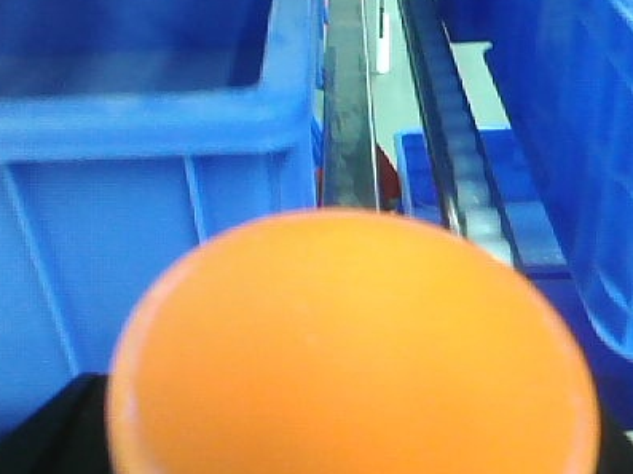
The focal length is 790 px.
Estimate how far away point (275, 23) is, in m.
0.304
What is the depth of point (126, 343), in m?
0.081
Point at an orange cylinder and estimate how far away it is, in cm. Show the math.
Pixel: (353, 415)
Edge pixels: (109, 412), (597, 412)
Apparent span = 597 - 109 = 488 px
True span ≈ 4.7 cm
Distance = focal length × true span / apparent span = 790 × 4.7 / 488 = 7.6 cm
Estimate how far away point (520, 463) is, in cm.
7.0
